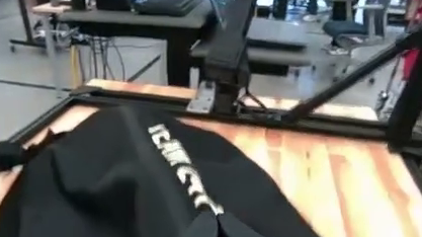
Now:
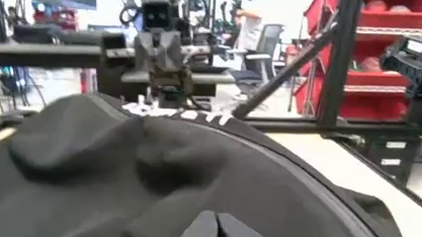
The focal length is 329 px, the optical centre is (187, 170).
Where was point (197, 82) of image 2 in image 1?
[267, 62]
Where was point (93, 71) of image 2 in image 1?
[163, 42]
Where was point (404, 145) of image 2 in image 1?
out of view
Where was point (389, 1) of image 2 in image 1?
out of view
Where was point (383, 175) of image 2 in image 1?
out of view
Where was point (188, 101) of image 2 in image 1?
[245, 95]
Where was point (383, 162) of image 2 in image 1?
out of view
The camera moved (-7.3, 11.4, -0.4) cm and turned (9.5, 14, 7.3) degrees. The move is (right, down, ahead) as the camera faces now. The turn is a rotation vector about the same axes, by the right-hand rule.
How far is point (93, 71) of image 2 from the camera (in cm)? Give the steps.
Same point in image 1: (163, 42)
Lens distortion: small
Without the rotation = (163, 42) rotated by (-9.5, -14, -7.3) degrees = (69, 106)
Parallax in y = 106 − 71 = 35 px
Pixels from centre = 106 − 170 = -64 px
Depth = (focal length × move down − pixels from centre × move ahead) / parallax = (329 × 11.4 − (-64) × (-0.4)) / 35 = (3750.6 − 25.6) / 35 = 3725 / 35 = 106.4 cm
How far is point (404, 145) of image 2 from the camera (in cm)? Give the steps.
Same point in image 1: out of view, so can't triangulate
Depth by eye ≈ 81.5 cm
